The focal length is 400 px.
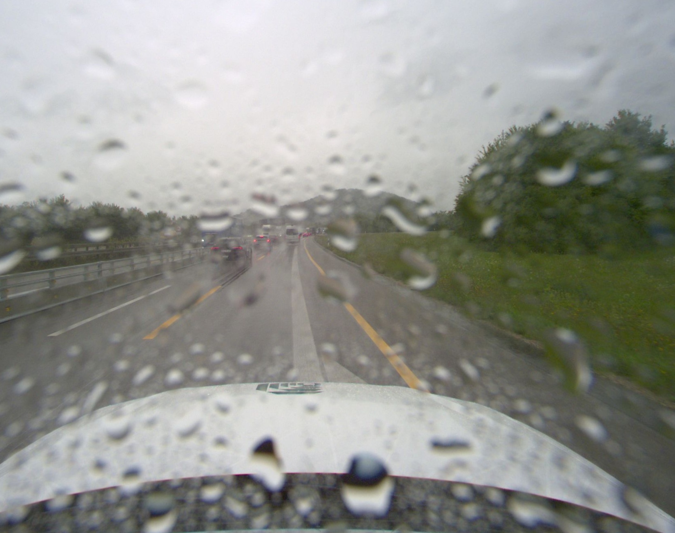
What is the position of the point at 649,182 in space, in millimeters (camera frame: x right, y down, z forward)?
(3777, -1052, 5388)

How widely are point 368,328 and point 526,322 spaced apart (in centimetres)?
254

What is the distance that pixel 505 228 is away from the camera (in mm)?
29301

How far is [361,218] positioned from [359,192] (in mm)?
3042

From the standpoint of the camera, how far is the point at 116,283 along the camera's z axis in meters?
11.1

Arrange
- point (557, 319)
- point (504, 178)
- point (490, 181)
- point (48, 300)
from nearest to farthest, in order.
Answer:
point (557, 319)
point (48, 300)
point (504, 178)
point (490, 181)

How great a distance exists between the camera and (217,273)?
60.5ft

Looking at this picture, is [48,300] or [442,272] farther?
[442,272]

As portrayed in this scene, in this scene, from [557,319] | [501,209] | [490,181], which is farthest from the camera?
[490,181]

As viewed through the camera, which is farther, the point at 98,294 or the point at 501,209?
the point at 501,209

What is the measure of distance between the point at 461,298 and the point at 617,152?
173 inches

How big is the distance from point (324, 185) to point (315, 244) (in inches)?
278

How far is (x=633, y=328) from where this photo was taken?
565 cm

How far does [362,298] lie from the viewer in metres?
9.29

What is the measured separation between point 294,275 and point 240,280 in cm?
512

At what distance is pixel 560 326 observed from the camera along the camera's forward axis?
261 inches

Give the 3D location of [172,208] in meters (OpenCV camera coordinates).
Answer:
(-20.00, -6.80, 44.91)

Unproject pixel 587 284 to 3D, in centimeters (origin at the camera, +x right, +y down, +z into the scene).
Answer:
(657, 41, 1178)

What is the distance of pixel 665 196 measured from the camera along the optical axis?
5361 millimetres

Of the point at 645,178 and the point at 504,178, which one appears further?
the point at 504,178

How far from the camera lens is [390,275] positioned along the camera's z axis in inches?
596

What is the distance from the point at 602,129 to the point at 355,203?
4273 centimetres

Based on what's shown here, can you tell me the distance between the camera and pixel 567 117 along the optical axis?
5.50 metres
